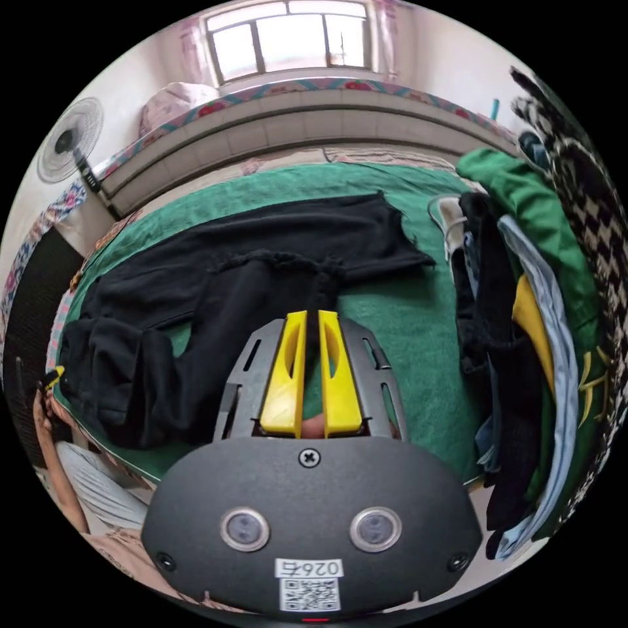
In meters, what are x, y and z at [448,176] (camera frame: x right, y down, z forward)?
(0.520, -0.566, 0.486)

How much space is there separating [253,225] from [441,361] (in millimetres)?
489

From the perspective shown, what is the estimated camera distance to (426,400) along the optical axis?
9.63 inches

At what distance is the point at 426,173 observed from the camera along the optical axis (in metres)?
0.487

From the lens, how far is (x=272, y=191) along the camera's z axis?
0.482 meters

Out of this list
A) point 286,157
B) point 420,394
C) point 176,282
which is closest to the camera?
point 420,394

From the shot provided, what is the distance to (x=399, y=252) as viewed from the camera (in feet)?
1.107

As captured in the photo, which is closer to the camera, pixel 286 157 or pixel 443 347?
pixel 443 347

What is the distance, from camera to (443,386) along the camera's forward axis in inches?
9.83

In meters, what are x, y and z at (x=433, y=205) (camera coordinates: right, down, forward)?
(0.343, -0.339, 0.420)

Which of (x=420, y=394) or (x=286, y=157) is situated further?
(x=286, y=157)

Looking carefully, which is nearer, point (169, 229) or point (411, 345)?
point (411, 345)

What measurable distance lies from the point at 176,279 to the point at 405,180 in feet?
2.396

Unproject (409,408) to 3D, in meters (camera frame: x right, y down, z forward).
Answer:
(0.140, 0.132, 0.242)

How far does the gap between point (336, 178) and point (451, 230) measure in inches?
14.75

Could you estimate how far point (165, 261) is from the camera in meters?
0.405

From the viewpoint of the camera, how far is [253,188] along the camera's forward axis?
0.499 m

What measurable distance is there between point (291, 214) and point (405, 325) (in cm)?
36.2

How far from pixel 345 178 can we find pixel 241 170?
1.705 feet

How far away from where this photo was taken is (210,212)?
485 millimetres

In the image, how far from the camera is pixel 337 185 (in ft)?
1.532

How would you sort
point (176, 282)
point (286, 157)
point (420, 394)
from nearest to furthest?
point (420, 394) → point (176, 282) → point (286, 157)

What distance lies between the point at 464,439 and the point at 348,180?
2.276ft
